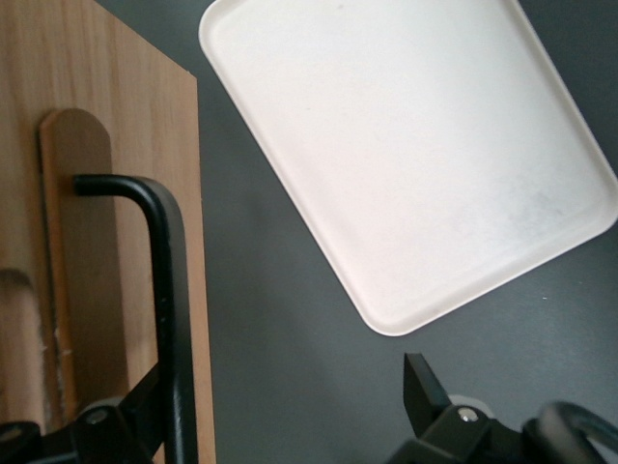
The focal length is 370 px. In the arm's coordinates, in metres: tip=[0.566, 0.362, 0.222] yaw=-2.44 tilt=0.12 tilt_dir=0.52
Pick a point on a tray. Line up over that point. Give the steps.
Tray: at (405, 155)
Going straight down, the gripper lands at: (331, 258)
Offset right in the image ≈ 0.076 m
Offset up in the image ≈ 0.104 m
Image right, in the arm's axes = (cos(yaw), sin(yaw)) = (cos(-2.44), sin(-2.44)) = (-0.764, -0.645)
Image up, in the arm's axes = (-sin(yaw), cos(yaw)) = (0.645, -0.764)
Move = offset right × image right + offset up × image up = 0.076 × (-0.764, -0.645) + 0.104 × (0.645, -0.764) = (0.009, -0.128) m
Target = tip + move = (0.566, 0.362) + (0.009, -0.128) = (0.575, 0.234) m
Distance to move = √(0.009² + (-0.128)²) = 0.128 m
Lined up before the move (within 0.02 m)? 0.128 ≥ 0.02, so no
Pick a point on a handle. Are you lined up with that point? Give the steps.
Handle: at (167, 290)
Going straight down, the gripper lands at: (331, 258)
Offset right in the image ≈ -0.033 m
Offset up in the image ≈ 0.038 m (measured parallel to the ground, though from here the point appears below the landing spot)
Image right, in the arm's axes = (cos(yaw), sin(yaw)) = (cos(-2.44), sin(-2.44)) = (-0.764, -0.645)
Image up, in the arm's axes = (-sin(yaw), cos(yaw)) = (0.645, -0.764)
Move = offset right × image right + offset up × image up = -0.033 × (-0.764, -0.645) + 0.038 × (0.645, -0.764) = (0.050, -0.008) m
Target = tip + move = (0.566, 0.362) + (0.050, -0.008) = (0.616, 0.354) m
Distance to move = √(0.050² + (-0.008)²) = 0.051 m
Lined up (within 0.02 m)? 0.051 ≥ 0.02, so no
